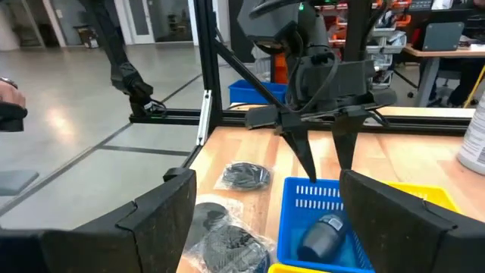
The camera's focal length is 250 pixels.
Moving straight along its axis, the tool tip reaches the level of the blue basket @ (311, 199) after 9.4 in.
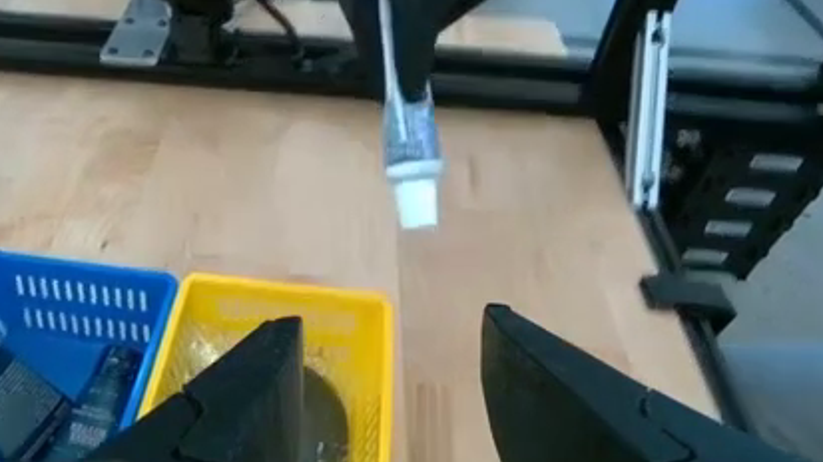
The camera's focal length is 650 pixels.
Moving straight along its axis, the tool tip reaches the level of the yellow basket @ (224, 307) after 8.5 in.
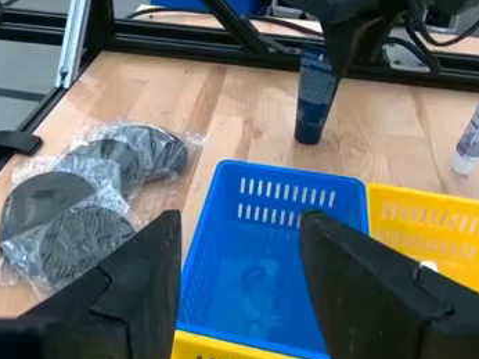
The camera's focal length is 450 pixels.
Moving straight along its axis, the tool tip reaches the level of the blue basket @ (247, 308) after 6.4 in.
